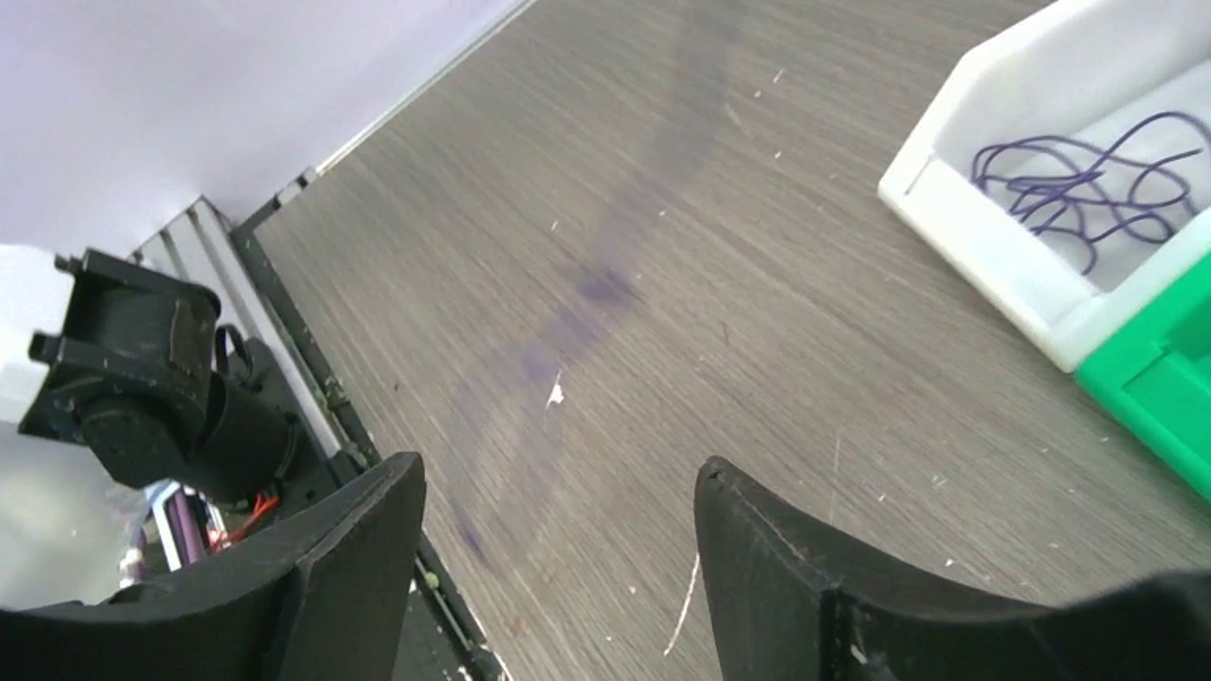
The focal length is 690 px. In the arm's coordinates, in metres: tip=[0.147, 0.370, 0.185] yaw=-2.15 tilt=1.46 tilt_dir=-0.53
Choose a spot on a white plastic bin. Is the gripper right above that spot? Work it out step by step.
White plastic bin: at (1099, 63)
Going straight down, the gripper lands at: (705, 639)
Error right in the picture ≈ 0.210 m
Error up in the picture ≈ 0.218 m
Picture right, in the arm's axes = (cos(yaw), sin(yaw)) = (cos(-2.15), sin(-2.15)) = (-0.547, -0.837)
Picture up, in the arm's axes = (-sin(yaw), cos(yaw)) = (0.837, -0.547)
Move = error right * picture right + error up * picture up = 0.210 * (-0.547, -0.837) + 0.218 * (0.837, -0.547) = (0.068, -0.295) m
New position = tip + move = (0.147, 0.370) + (0.068, -0.295) = (0.215, 0.075) m
Length of the move = sqrt(0.068^2 + (-0.295)^2) = 0.303 m
Lined up (within 0.02 m)? 0.303 >= 0.02, so no
